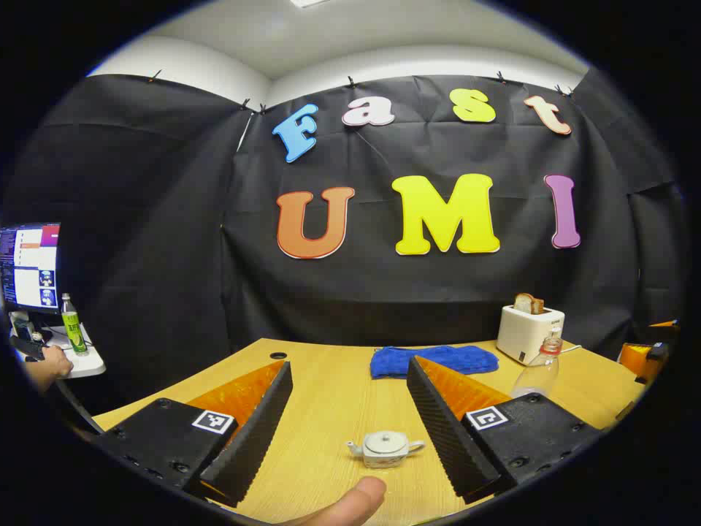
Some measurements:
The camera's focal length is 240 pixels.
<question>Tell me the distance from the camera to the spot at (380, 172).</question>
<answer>Approximately 75 cm.</answer>
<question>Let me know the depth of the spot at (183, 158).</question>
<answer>Approximately 64 cm.</answer>
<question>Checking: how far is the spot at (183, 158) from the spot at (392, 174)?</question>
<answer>Approximately 82 cm.</answer>
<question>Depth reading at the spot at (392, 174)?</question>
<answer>Approximately 74 cm.</answer>
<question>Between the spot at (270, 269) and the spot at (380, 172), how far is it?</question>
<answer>Approximately 55 cm.</answer>
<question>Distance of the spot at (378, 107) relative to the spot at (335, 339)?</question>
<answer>Approximately 109 cm.</answer>
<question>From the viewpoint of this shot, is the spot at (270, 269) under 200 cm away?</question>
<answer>Yes.</answer>
